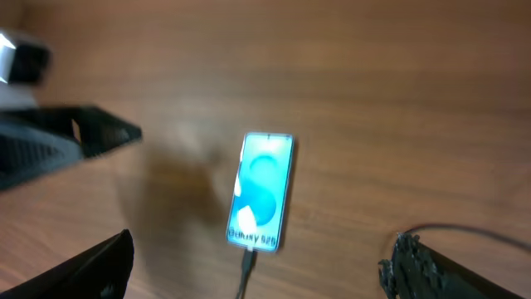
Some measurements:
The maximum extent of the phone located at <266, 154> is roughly 144 mm.
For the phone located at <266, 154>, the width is 67 mm.
